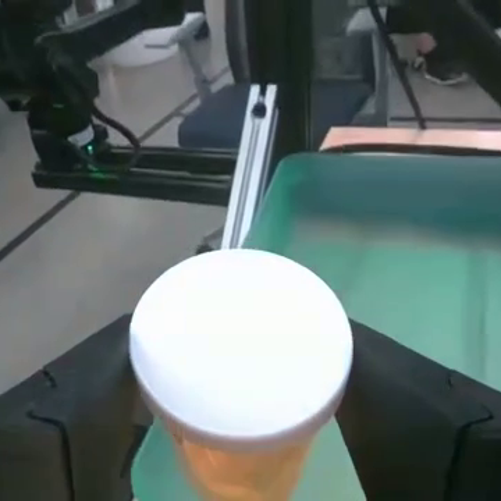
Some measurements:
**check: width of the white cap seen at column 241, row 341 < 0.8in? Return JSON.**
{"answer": false}

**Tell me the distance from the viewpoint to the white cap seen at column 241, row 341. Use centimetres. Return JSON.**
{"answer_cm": 8.6}

